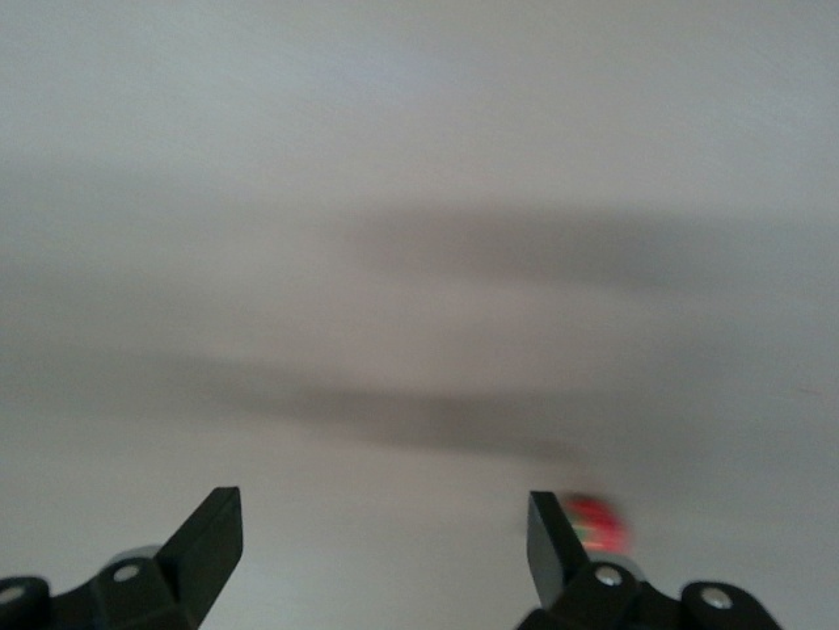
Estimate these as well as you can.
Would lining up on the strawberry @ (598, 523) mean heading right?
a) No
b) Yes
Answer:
b
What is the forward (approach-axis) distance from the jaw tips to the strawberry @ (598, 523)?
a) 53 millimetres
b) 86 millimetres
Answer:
b
